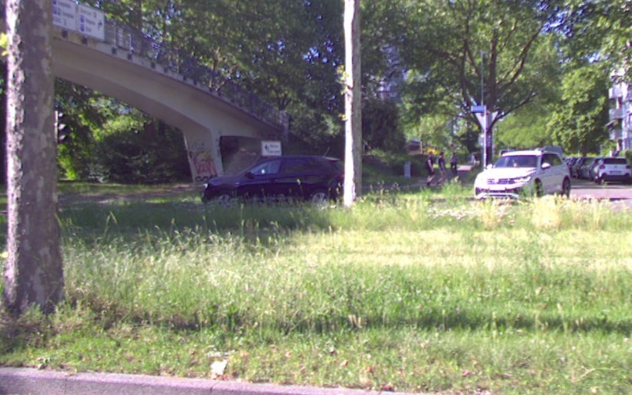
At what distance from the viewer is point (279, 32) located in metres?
54.0

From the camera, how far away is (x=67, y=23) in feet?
80.2

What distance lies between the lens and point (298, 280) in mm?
7480

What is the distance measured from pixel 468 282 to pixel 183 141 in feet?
148

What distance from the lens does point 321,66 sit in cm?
6670

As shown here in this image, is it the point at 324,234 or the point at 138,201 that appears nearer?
the point at 324,234

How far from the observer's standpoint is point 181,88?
3578 cm

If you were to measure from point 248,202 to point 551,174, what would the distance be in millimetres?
10875

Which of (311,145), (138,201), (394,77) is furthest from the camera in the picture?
(394,77)

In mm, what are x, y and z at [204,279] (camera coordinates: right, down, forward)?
(-1071, 758, 7498)

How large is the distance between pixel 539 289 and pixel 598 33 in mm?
36153

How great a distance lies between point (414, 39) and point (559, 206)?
3103 cm

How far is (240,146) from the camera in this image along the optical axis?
51.2 m

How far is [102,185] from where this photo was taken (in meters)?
45.7

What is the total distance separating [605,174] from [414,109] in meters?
38.6

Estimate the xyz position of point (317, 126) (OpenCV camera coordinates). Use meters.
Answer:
(0.07, -4.54, 51.06)

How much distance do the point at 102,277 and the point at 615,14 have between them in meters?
38.3

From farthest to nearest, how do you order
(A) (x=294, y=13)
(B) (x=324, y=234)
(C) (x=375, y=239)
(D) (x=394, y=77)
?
(A) (x=294, y=13) → (D) (x=394, y=77) → (B) (x=324, y=234) → (C) (x=375, y=239)

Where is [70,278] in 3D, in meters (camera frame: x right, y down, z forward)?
(-2.08, 0.66, 6.61)

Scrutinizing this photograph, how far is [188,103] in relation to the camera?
38.5 m

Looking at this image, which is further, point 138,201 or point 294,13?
point 294,13

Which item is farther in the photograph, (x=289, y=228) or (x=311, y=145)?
(x=311, y=145)

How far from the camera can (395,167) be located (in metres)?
54.9
